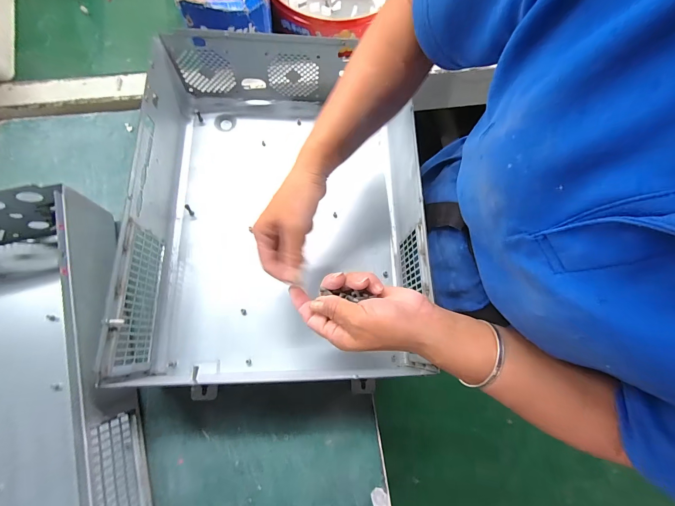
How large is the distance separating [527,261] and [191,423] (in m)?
0.41

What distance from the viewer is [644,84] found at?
140 millimetres

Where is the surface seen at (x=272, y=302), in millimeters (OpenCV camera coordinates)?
(-89, 68, 430)

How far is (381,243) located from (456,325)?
20.3cm

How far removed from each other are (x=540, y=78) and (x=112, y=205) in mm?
517

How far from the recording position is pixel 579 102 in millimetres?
161

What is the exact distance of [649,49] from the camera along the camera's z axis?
5.32 inches

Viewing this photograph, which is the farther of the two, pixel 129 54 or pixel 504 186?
pixel 129 54

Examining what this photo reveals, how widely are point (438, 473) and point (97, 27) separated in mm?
1468

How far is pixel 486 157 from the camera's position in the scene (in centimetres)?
22.3

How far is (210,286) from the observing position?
1.389ft

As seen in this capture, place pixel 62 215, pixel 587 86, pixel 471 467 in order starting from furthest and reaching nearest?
pixel 471 467, pixel 62 215, pixel 587 86

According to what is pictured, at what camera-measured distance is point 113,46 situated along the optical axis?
52.6 cm

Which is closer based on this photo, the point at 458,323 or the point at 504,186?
the point at 504,186

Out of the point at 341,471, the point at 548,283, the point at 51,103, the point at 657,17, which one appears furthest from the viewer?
the point at 51,103

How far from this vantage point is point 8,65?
0.49 meters

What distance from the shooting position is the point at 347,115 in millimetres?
286

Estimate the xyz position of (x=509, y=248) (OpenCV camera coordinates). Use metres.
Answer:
(0.123, -0.003, 0.223)

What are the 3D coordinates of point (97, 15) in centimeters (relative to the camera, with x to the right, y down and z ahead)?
(-41.5, -41.3, 54.1)

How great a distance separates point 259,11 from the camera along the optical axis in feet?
1.46

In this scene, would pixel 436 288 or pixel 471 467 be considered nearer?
pixel 436 288

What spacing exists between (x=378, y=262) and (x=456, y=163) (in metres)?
0.16

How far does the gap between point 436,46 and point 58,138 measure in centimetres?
55.6
